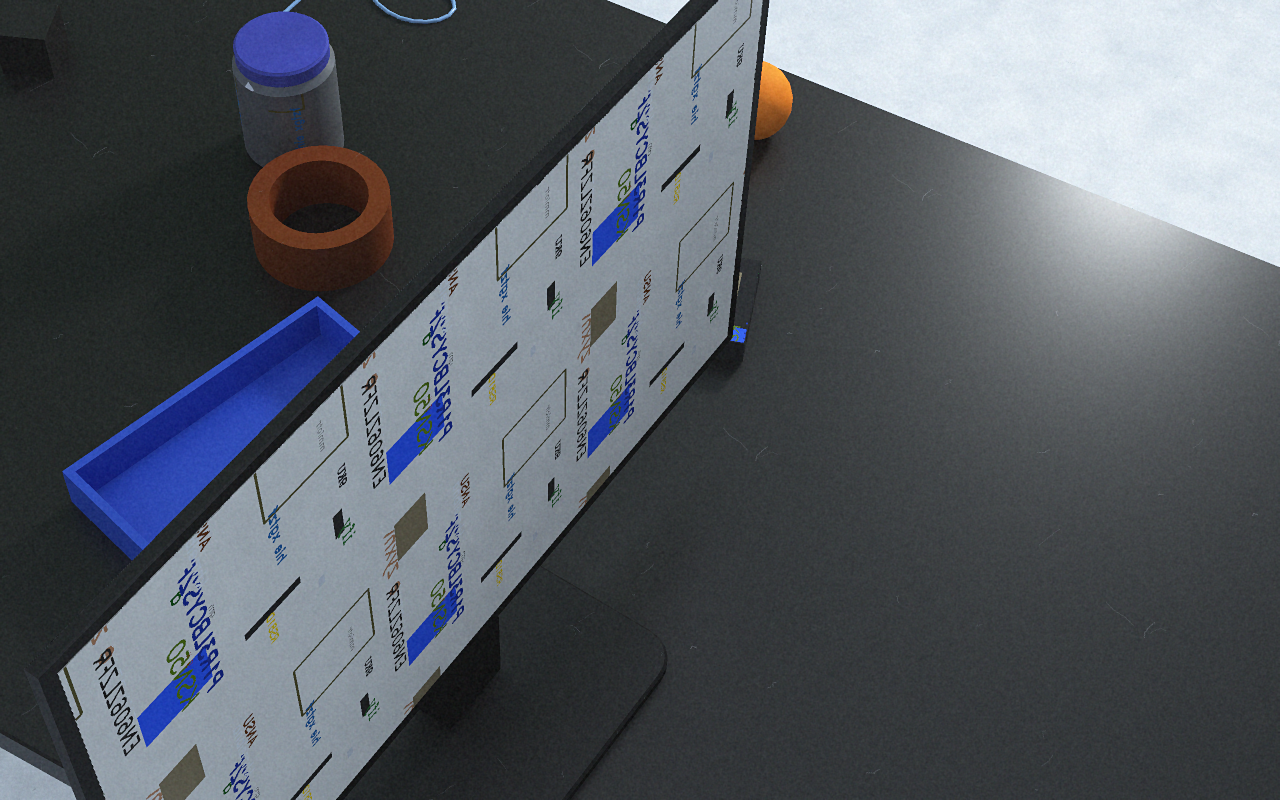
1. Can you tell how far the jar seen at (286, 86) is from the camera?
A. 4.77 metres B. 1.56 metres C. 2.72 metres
B. 1.56 metres
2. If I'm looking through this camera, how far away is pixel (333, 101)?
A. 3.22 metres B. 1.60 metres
B. 1.60 metres
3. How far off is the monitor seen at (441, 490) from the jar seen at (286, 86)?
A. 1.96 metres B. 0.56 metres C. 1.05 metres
B. 0.56 metres
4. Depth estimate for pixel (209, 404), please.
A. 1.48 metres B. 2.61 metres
A. 1.48 metres
